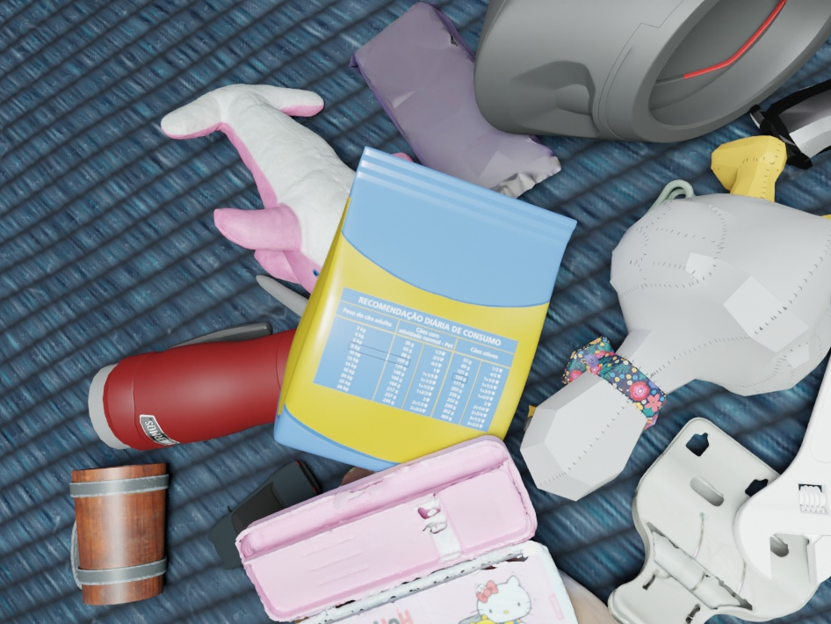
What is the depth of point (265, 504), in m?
0.664
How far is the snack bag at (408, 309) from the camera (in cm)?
56.4
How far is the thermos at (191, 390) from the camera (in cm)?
69.7
